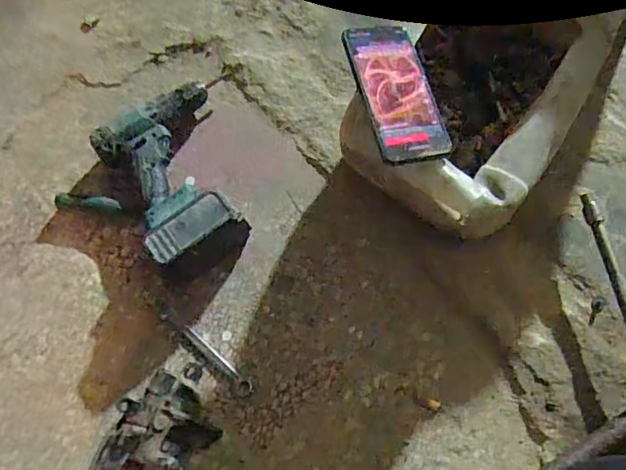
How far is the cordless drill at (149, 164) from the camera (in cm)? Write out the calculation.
Edge pixels: (135, 107), (205, 239)
Physical span parallel to the image plane ~ 18.9 cm
Span in pixels = sqrt((205 - 135)**2 + (239 - 107)**2) = 149 px
Focal length ~ 520 px
Depth = focal length * physical span / span in pixels = 520 * 18.9 / 149 = 66.0 cm
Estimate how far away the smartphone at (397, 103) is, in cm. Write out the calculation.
Edge pixels: (373, 26), (420, 160)
Physical span parallel to the image plane ~ 14.7 cm
Span in pixels = sqrt((420 - 373)**2 + (160 - 26)**2) = 142 px
Depth = focal length * physical span / span in pixels = 520 * 14.7 / 142 = 53.8 cm
